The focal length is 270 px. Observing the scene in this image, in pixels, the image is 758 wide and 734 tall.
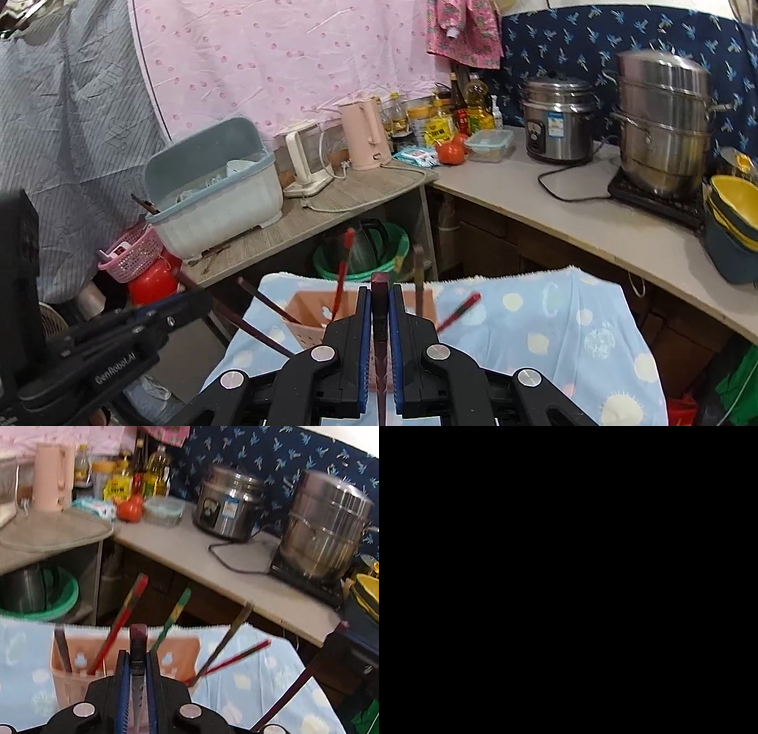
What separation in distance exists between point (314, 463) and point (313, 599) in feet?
1.908

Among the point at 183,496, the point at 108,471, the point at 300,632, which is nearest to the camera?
the point at 300,632

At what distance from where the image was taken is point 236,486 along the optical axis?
0.941 meters

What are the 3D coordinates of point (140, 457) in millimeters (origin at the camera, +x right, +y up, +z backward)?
(-204, 554, -1130)

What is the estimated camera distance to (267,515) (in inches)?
48.20

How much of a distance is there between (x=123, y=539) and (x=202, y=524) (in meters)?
0.335

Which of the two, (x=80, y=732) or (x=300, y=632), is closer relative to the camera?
(x=80, y=732)

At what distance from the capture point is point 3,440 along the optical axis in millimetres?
661

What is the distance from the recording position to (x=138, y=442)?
111.1 centimetres

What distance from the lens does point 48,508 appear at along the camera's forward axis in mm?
831

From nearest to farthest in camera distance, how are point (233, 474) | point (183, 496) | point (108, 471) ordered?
point (233, 474) < point (108, 471) < point (183, 496)

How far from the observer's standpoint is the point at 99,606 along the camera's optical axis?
1.117 metres

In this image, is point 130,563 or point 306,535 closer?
point 306,535

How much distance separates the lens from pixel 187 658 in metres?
0.370

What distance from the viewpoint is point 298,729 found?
16.24 inches

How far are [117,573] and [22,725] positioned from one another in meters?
0.806

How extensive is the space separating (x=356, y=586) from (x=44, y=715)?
2.747ft

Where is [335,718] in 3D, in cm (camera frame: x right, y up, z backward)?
(30.9, -26.7, -43.9)

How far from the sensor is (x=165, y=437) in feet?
3.947

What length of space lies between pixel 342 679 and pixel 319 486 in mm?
609

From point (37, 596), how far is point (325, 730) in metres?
0.889

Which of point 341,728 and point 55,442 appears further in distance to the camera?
point 55,442

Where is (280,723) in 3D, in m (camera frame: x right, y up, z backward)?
(0.173, -0.249, -0.419)
